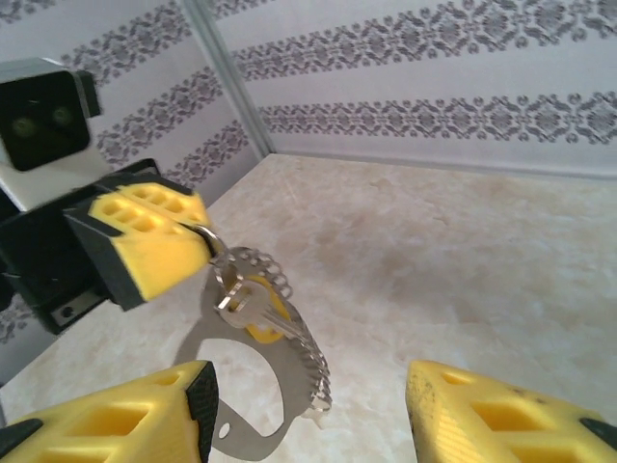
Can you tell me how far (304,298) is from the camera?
53.0cm

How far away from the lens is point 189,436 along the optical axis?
75mm

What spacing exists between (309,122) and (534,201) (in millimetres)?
479

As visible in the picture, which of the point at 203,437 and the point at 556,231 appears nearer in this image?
the point at 203,437

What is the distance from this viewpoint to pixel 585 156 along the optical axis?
0.507 m

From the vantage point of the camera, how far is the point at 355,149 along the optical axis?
31.05 inches

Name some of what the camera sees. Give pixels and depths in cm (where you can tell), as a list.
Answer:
- key (253, 313): 18.7 cm
- tabletop (463, 251): 48.6 cm
- keyring (321, 374)

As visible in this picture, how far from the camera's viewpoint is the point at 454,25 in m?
0.504

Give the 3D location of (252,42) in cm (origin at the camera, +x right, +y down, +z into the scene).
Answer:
(-11.5, -39.1, 76.7)

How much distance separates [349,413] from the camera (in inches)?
15.17

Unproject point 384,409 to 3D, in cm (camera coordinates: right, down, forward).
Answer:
(7.5, 17.3, 37.6)

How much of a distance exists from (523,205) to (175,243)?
48.5 cm

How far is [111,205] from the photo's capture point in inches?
7.30

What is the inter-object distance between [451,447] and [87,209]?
181 millimetres

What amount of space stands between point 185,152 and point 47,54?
0.294 m

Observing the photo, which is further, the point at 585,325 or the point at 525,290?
the point at 525,290

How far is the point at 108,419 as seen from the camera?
7.1 centimetres

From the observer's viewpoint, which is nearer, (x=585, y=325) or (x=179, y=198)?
(x=179, y=198)
